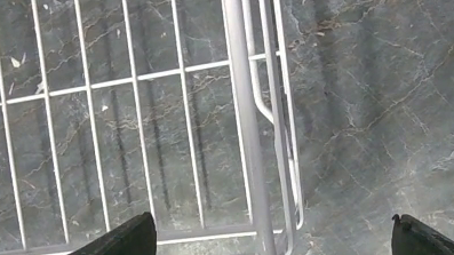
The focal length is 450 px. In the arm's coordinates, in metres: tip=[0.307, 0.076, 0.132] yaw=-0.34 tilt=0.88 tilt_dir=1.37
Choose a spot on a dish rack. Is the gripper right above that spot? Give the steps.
Dish rack: pixel (32, 164)
Spot straight below the gripper: (306, 203)
Error right in the image ≈ -0.183 m
Error up in the image ≈ 0.024 m
Image right, in the arm's axes = (cos(yaw), sin(yaw)) = (cos(-0.34), sin(-0.34)) = (0.943, -0.333)
Image up, in the arm's axes = (-sin(yaw), cos(yaw)) = (0.333, 0.943)
Move = error right × image right + error up × image up = -0.183 × (0.943, -0.333) + 0.024 × (0.333, 0.943) = (-0.165, 0.084) m
Target = tip + move = (0.307, 0.076) + (-0.165, 0.084) = (0.142, 0.160) m
Length of the move = √((-0.165)² + 0.084²) = 0.185 m
Lined up (within 0.02 m)? 0.185 ≥ 0.02, so no
